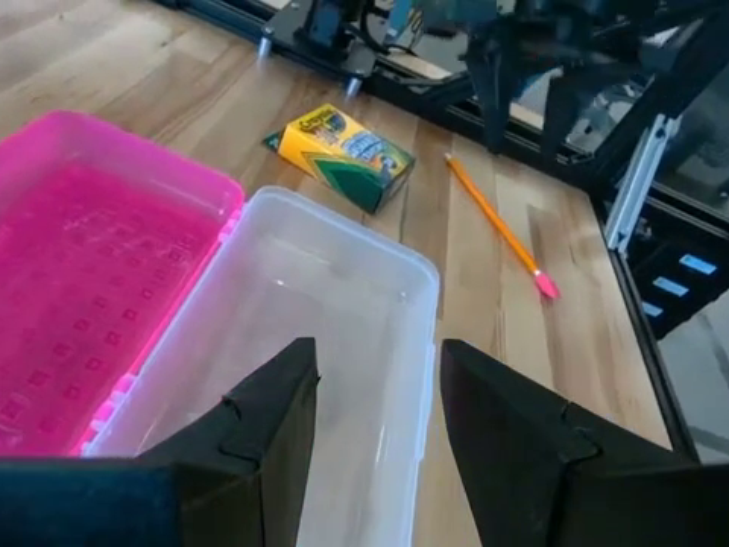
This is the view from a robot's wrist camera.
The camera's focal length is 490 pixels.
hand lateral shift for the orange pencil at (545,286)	right 162 millimetres
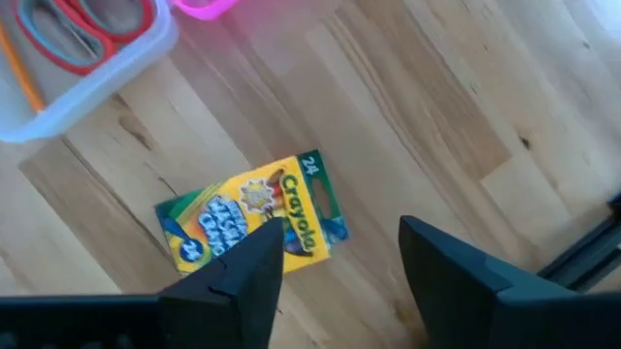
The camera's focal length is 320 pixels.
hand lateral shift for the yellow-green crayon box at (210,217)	left 78 millimetres
